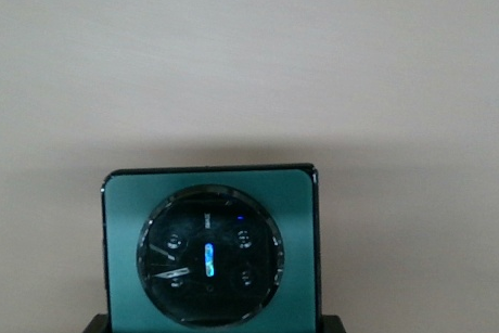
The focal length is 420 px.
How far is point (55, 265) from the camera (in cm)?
21.8
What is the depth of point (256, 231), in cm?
12.8
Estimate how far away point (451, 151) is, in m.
0.21
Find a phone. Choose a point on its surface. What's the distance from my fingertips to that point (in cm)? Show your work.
Where the fingertips would meet: at (216, 330), depth ~ 16.4 cm
Phone: at (212, 247), depth ~ 12.8 cm
Forward = object depth - fingertip depth = 12.8 - 16.4 = -3.6 cm
Right of the fingertips ~ 0.1 cm
Down from the fingertips ~ -3.9 cm
Straight-line distance = sqrt(forward**2 + right**2 + down**2) = sqrt((-3.6)**2 + 0.1**2 + (-3.9)**2) = 5.3 cm
